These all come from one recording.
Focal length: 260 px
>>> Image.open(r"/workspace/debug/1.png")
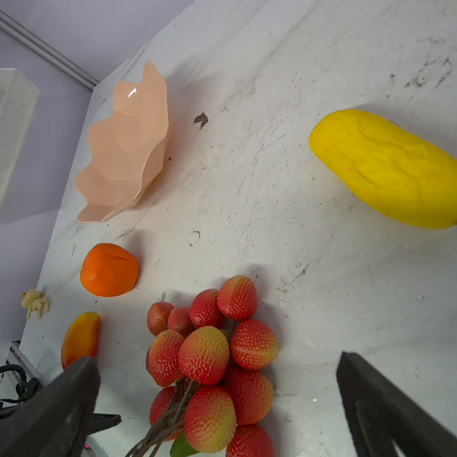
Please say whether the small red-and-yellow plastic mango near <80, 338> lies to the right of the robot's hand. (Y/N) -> N.
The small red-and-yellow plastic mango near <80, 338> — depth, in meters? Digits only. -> 0.374
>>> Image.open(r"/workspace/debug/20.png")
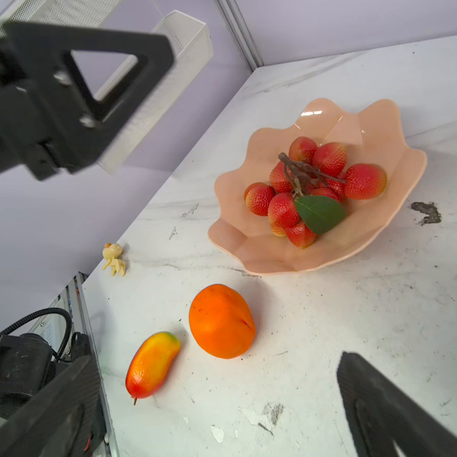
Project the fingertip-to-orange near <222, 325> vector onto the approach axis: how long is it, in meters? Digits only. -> 0.131
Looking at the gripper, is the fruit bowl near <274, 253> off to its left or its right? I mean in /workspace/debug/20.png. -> right
